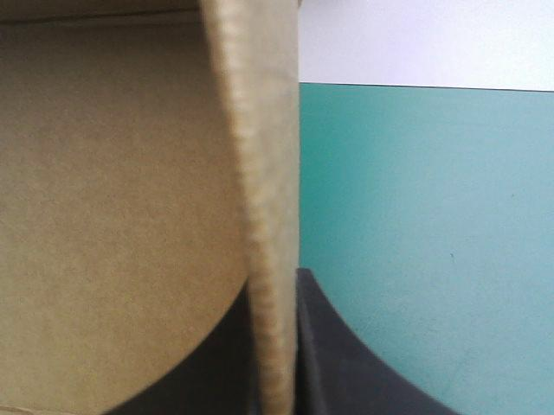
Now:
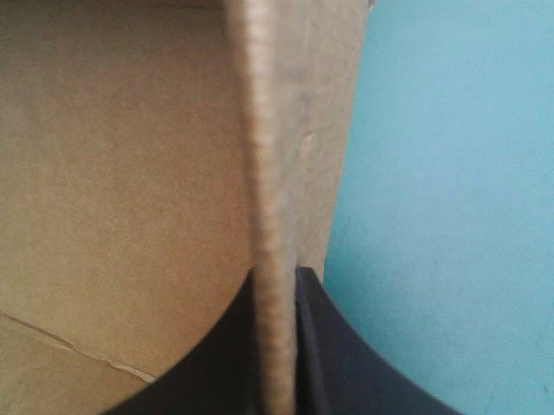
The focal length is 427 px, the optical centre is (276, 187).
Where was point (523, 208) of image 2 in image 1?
[424, 280]
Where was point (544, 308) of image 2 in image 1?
[437, 368]
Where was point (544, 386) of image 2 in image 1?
out of view
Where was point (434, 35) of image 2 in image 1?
[367, 138]
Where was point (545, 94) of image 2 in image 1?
[450, 185]
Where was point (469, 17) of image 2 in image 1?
[396, 123]
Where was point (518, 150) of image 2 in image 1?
[424, 231]
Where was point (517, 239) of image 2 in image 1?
[417, 306]
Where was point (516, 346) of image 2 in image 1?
hidden
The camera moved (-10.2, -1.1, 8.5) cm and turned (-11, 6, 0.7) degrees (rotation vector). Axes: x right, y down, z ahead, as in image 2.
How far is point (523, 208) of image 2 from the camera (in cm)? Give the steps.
In image 1: (424, 280)
Lens distortion: small
Without the rotation = (424, 280) rotated by (11, -6, -0.7) degrees = (373, 194)
Parallax in x = 373 - 523 = -150 px
Pixels from centre = 373 - 276 = 97 px
Depth = (focal length * move right - pixels from centre * move ahead) / parallax = (427 * (-10.2) - 97 * 8.5) / (-150) = (-4355.4 - 824.5) / (-150) = -5179.9 / (-150) = 34.5 cm
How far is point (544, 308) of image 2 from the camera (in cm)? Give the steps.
In image 1: (437, 368)
Lens distortion: small
Without the rotation = (437, 368) rotated by (11, -6, -0.7) degrees = (382, 272)
Parallax in x = 382 - 544 = -162 px
Pixels from centre = 382 - 276 = 106 px
Depth = (focal length * move right - pixels from centre * move ahead) / parallax = (427 * (-10.2) - 106 * 8.5) / (-162) = (-4355.4 - 901) / (-162) = -5256.4 / (-162) = 32.4 cm
